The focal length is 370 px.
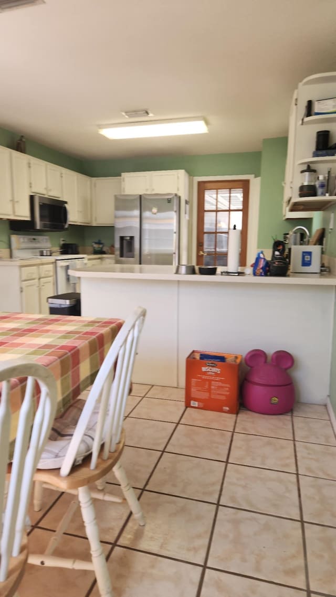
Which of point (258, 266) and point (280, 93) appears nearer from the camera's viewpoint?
point (258, 266)

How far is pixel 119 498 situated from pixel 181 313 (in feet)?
4.69

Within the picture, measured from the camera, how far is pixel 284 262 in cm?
247

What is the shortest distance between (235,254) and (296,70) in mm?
1579

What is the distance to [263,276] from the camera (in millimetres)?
2449

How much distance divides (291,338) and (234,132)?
298 cm

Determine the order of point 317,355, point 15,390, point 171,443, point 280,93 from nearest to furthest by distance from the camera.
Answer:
point 15,390
point 171,443
point 317,355
point 280,93

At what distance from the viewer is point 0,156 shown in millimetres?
4031

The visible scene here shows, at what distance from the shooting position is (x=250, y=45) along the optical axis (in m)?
2.51

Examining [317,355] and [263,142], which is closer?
[317,355]

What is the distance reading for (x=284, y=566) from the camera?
125 cm

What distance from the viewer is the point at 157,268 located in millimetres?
3211

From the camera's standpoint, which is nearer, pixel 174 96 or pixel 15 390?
pixel 15 390

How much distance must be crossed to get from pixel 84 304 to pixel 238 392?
1365 mm

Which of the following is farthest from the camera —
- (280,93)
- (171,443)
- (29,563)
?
(280,93)

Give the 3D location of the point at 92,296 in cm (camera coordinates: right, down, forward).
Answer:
(-60, -2, 289)

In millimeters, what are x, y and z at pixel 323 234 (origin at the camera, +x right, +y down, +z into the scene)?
(1278, -528, 3004)

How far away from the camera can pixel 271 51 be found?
2.58m

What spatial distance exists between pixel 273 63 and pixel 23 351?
110 inches

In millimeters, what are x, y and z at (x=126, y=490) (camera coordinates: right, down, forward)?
(-157, 731, 1393)

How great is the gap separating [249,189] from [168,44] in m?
3.22

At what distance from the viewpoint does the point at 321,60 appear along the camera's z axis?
2.71 m

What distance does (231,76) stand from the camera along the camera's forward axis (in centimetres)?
296
